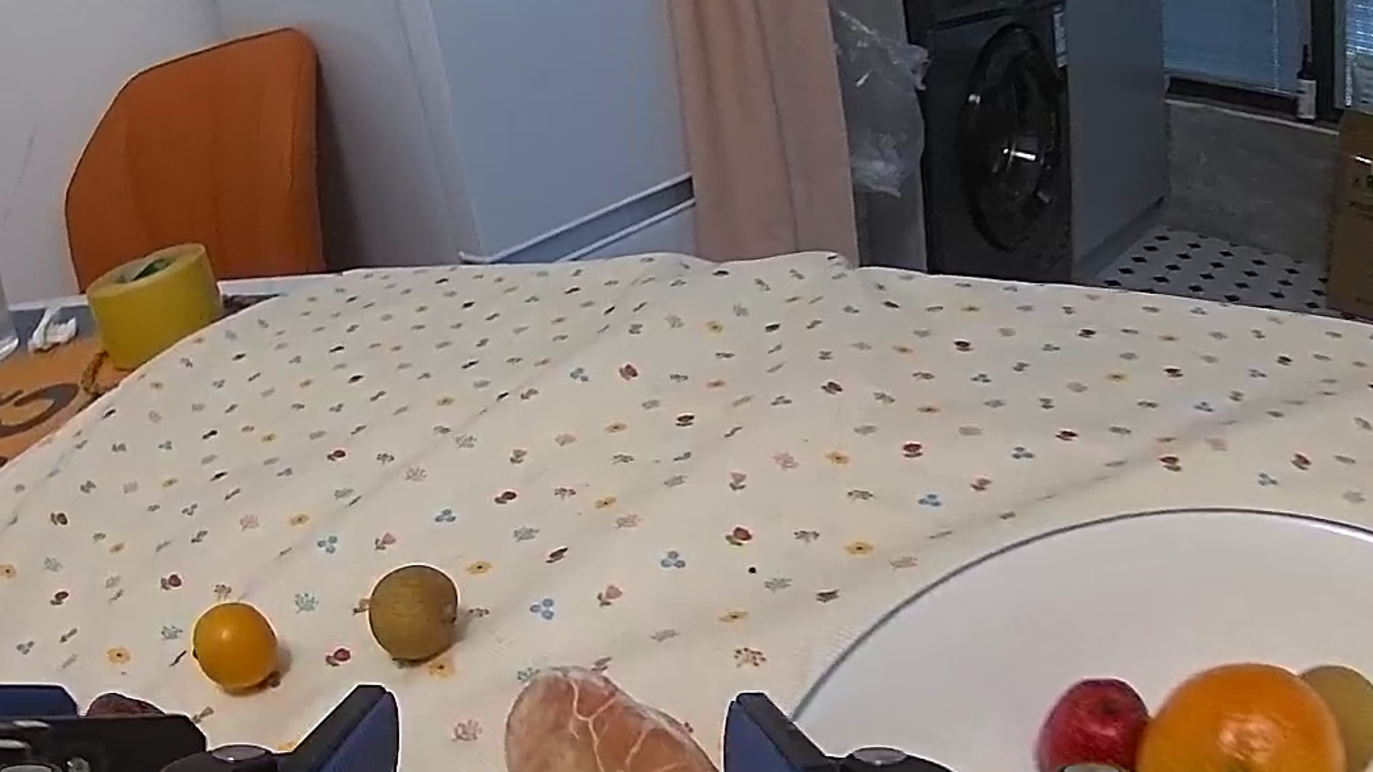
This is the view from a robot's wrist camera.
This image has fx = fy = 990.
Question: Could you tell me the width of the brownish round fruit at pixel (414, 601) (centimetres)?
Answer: Approximately 2.6 centimetres.

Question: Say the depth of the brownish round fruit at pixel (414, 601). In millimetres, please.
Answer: The camera is 269 millimetres from the brownish round fruit at pixel (414, 601).

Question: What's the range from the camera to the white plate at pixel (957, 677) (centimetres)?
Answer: Its depth is about 19.3 centimetres.

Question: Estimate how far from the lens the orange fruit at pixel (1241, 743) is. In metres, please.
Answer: 0.143 metres.

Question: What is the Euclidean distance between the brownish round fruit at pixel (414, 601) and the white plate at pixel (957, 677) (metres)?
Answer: Straight line: 0.145 metres.

